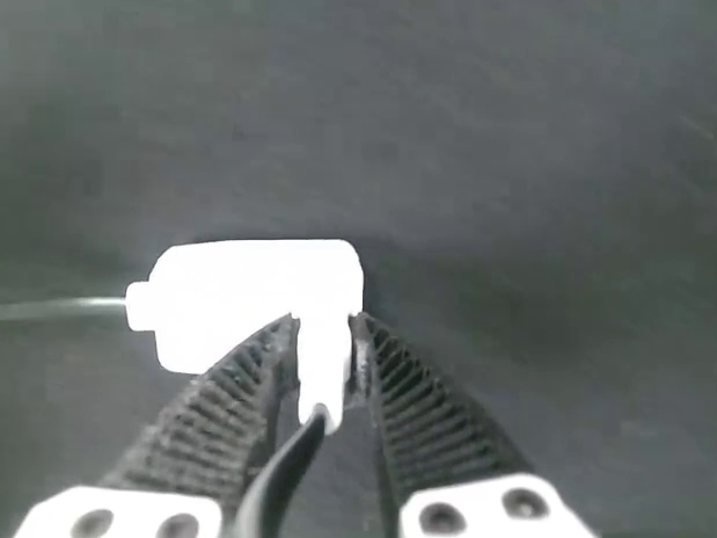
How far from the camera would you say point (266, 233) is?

Estimated at 13.2 centimeters.

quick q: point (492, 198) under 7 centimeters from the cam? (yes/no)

No.

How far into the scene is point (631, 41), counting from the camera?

About 11.3 centimeters from the camera.

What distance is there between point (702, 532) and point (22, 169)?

It's about 22.7 centimeters.

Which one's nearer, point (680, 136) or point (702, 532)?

Point (680, 136), by the look of it.

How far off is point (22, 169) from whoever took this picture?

12.7 centimeters.

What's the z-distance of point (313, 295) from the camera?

The depth is 12.6 centimeters.

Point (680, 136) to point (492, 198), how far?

They're about 4.4 centimeters apart.

